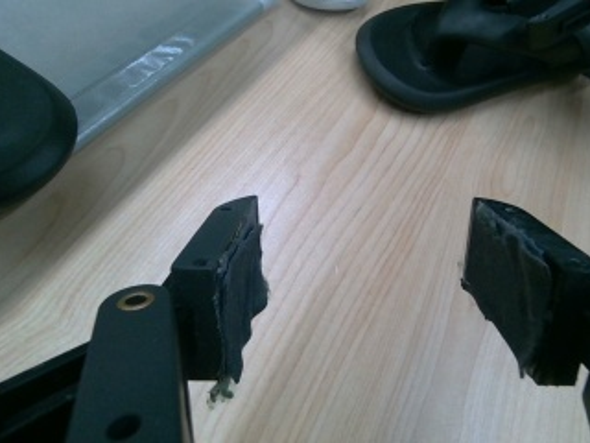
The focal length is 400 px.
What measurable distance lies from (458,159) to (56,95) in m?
0.252

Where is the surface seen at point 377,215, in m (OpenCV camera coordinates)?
(0.051, -0.004, 0.247)

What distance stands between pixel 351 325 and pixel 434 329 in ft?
0.158

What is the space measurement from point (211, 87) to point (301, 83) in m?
0.065

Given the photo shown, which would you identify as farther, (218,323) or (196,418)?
(196,418)

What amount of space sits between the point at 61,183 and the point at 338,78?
0.199m

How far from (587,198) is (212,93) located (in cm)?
29.0

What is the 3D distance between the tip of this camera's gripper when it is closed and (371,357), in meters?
0.115

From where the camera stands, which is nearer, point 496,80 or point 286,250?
point 286,250

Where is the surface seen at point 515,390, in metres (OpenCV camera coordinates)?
(0.119, 0.091, 0.206)

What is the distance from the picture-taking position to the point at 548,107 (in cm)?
34.2

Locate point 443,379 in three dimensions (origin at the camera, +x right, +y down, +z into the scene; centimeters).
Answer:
(7.7, 8.2, 20.2)

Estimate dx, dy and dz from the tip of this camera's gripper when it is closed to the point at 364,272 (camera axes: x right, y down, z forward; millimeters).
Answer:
(21, 27, 115)

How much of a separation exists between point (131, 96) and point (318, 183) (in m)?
0.124

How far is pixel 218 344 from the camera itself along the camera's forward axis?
7.8 cm

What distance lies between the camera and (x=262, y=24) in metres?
0.319

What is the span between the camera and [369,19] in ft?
1.058

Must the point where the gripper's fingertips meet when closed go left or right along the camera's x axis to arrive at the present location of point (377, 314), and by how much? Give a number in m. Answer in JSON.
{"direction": "right", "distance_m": 0.026}

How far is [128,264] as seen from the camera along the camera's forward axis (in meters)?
0.204

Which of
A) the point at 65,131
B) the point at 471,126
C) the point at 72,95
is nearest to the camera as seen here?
the point at 65,131

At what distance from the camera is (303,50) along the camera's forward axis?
313 mm

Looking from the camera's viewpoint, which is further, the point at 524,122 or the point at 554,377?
the point at 524,122

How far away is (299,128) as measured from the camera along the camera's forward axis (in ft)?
0.890

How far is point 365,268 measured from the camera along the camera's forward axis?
227mm

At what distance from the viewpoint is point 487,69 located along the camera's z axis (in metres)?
0.318

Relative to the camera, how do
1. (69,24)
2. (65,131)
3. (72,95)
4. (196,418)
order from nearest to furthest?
(196,418), (65,131), (72,95), (69,24)

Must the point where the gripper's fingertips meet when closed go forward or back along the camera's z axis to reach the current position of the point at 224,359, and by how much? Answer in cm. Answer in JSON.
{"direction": "back", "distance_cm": 3.1}
